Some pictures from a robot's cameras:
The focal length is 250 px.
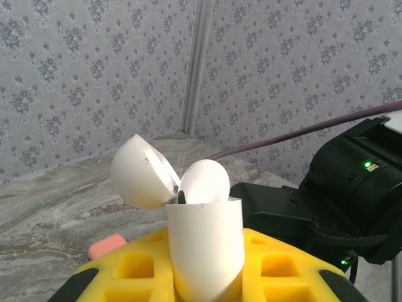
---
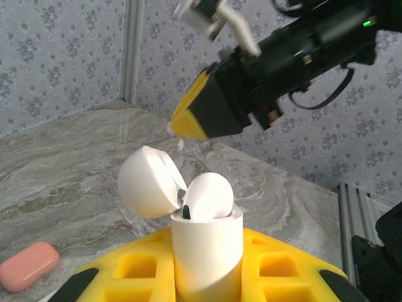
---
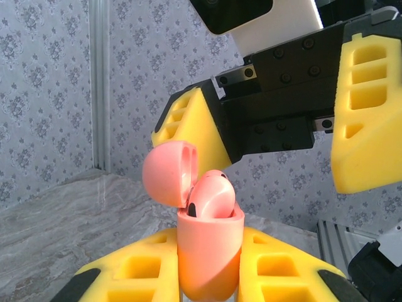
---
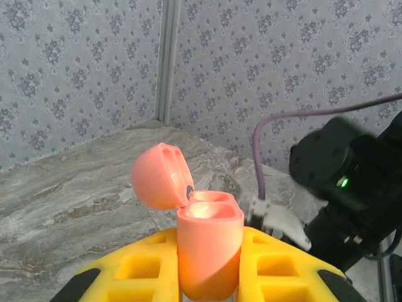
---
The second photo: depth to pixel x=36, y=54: 537 mm.
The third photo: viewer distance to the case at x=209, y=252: 65 mm.
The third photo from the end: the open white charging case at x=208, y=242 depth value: 62 mm.
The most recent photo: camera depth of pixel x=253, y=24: 685 mm.
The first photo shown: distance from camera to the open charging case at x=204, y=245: 64 mm.
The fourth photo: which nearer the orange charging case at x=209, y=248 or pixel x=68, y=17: The orange charging case at x=209, y=248.
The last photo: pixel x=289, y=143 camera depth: 737 mm.
